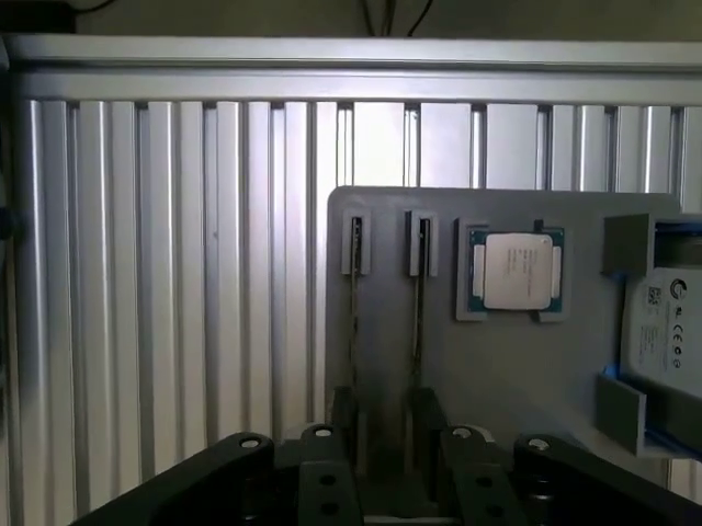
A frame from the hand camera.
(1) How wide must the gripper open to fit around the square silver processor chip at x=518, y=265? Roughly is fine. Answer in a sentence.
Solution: The width across the square silver processor chip at x=518, y=265 works out to 45 mm.
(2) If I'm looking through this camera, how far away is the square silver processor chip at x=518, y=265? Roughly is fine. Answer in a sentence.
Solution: Looking through the camera, the square silver processor chip at x=518, y=265 is about 237 mm away.
